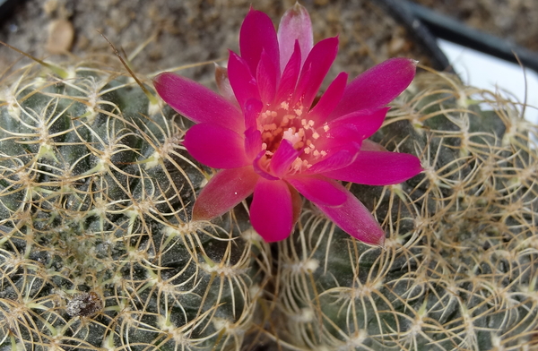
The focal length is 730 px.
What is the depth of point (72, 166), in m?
0.107
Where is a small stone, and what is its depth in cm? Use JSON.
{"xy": [84, 304], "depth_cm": 10.5}
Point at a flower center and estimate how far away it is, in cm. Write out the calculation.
Pixel: (290, 132)
Endpoints: (264, 110), (322, 157)
Size in the image = √((322 − 264)² + (157 − 110)²) = 75 px
True size ≈ 1.1 cm
Depth = focal length × true size ÷ size in the image = 730 × 1.1 ÷ 75 = 10.7 cm
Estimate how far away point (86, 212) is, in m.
0.106
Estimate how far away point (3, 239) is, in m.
0.104
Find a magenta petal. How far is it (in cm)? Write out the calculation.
Pixel: (378, 168)
Endpoints: (323, 174), (420, 165)
Size in the image = √((420 − 323)² + (174 − 165)²) = 97 px
True size ≈ 1.4 cm
Depth = focal length × true size ÷ size in the image = 730 × 1.4 ÷ 97 = 10.5 cm
